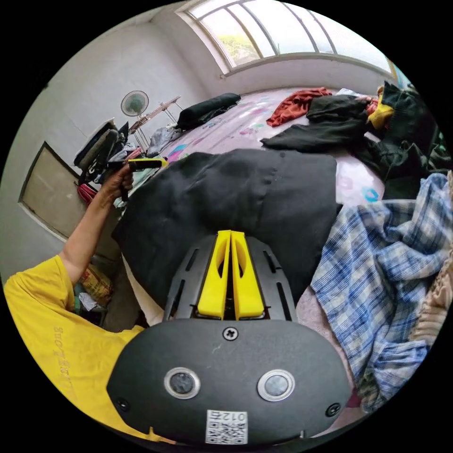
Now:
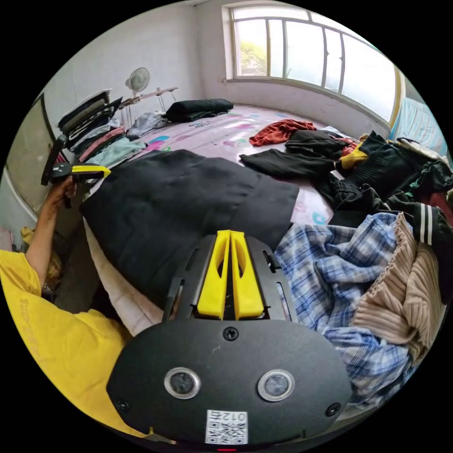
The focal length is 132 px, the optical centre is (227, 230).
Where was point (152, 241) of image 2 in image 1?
[176, 257]
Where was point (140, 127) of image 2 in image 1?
[157, 144]
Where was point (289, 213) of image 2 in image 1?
[331, 192]
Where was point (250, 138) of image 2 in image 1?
[267, 121]
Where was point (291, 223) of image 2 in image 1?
[340, 206]
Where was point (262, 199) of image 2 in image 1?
[295, 183]
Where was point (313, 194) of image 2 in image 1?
[355, 164]
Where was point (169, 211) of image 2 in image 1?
[191, 221]
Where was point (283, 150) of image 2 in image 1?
[306, 122]
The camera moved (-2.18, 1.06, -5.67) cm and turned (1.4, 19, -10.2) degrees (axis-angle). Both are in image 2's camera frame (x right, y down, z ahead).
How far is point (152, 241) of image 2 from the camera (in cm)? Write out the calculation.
Same point in image 1: (176, 257)
Lens distortion: too large to triangulate
Estimated depth ~ 25.0 cm
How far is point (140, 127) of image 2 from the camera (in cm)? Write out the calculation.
Same point in image 1: (157, 144)
Lens distortion: too large to triangulate
Estimated depth ~ 88.1 cm
